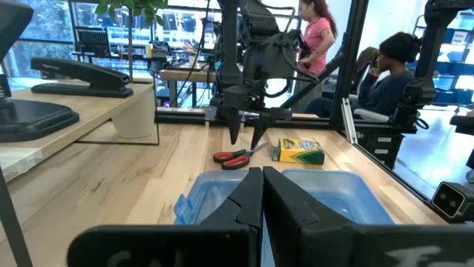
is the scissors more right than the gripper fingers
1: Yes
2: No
2
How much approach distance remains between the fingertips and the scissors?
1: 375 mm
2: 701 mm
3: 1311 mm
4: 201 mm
1
